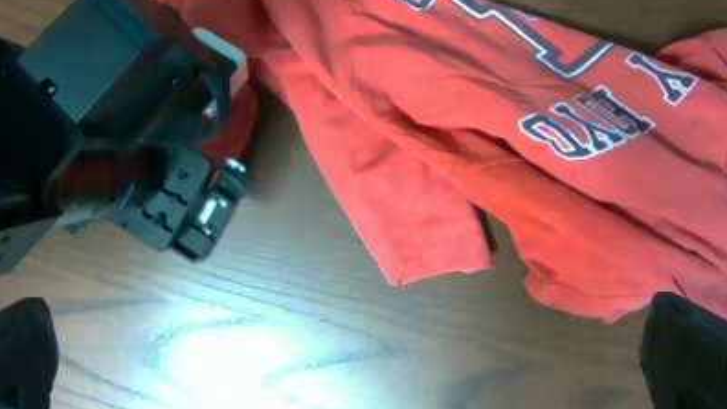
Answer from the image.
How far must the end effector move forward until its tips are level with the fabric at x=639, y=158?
That'd be 10.6 in.
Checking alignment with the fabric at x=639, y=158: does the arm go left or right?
Hmm, right.
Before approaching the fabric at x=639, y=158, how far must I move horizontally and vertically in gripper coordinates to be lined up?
Shift 7.5 in right and 4.2 in down.
